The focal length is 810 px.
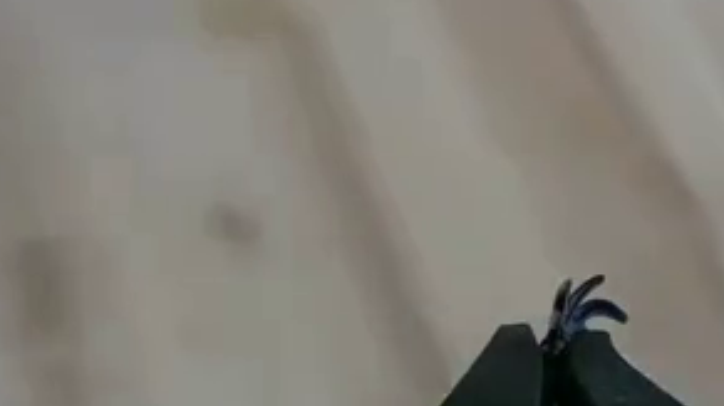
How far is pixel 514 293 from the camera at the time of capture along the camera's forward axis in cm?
26.7

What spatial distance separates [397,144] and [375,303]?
5.7 cm

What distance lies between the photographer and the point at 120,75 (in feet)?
1.002

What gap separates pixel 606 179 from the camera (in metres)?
0.277

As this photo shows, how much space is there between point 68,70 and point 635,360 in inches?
8.78

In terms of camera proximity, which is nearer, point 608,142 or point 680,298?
point 680,298

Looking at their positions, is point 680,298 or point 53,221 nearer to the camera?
point 680,298

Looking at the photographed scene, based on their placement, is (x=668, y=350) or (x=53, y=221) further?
(x=53, y=221)

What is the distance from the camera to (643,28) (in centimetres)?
29.5

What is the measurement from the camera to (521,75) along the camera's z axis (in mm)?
292

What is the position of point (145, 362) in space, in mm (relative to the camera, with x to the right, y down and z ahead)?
(-68, 52, 270)

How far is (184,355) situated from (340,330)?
0.050m

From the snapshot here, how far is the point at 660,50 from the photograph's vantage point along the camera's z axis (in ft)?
0.955

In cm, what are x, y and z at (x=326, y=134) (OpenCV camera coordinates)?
(-1.1, -2.4, 29.1)

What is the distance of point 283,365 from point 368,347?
1.08 inches

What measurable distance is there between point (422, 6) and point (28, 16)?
5.64 inches

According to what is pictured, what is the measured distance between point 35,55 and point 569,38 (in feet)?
0.632

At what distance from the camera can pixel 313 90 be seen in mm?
297

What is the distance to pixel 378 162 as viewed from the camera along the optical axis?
286mm

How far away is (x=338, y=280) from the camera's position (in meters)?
0.273

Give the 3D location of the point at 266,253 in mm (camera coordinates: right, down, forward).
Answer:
(-31, 17, 279)
